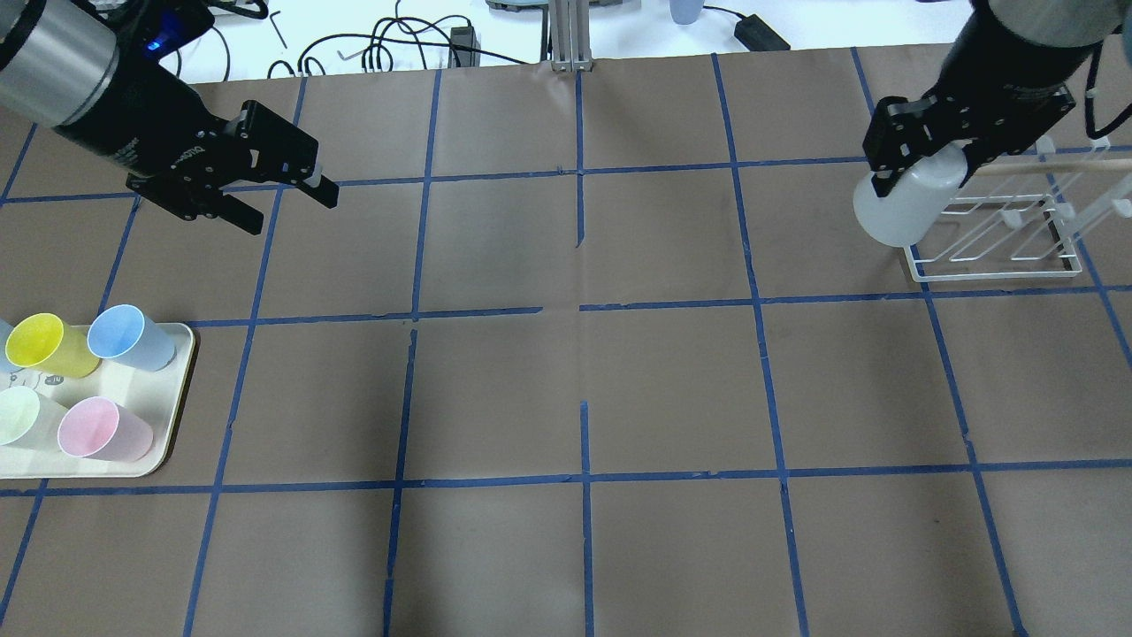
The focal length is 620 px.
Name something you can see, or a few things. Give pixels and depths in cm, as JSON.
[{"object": "yellow plastic cup", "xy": [42, 340], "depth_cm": 85.3}, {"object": "pink plastic cup", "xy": [93, 427], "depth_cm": 81.1}, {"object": "aluminium frame post", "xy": [569, 19], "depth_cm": 96.8}, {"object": "black power adapter", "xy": [465, 36], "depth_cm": 121.9}, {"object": "pale green plastic cup", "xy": [31, 418], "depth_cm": 78.2}, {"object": "cream plastic tray", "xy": [157, 394], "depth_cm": 86.3}]
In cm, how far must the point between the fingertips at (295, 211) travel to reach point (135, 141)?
14.3
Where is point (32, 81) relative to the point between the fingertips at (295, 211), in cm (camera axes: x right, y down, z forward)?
-7.3, -4.4, -18.1
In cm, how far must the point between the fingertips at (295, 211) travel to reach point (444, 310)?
37.1
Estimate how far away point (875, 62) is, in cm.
104.0
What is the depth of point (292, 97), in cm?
108.8
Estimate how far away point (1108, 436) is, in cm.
77.3
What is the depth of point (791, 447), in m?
0.790
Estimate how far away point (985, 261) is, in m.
0.873
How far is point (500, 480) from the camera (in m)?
0.792
